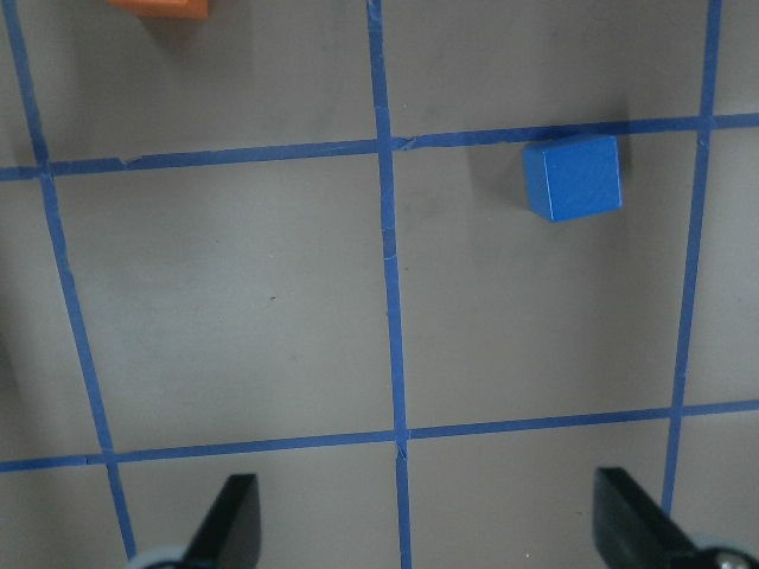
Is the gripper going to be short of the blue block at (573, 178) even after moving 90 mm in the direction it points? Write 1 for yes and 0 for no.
1
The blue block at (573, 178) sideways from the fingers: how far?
Close to 0.113 m to the right.
